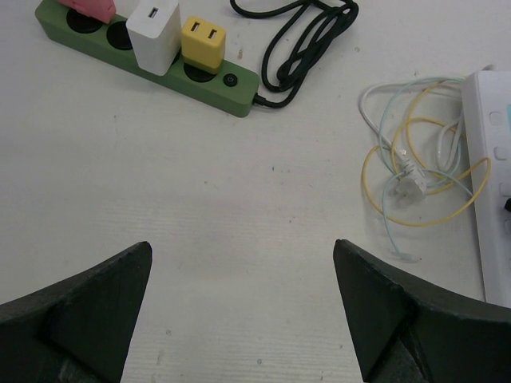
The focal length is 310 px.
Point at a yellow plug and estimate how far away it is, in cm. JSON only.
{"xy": [202, 44], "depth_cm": 30.0}
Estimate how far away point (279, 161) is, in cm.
36.0
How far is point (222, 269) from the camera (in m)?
0.318
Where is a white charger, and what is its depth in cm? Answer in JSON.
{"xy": [153, 36], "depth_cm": 27.7}
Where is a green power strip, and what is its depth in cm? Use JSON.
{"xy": [219, 88], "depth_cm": 34.0}
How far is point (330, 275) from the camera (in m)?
0.335
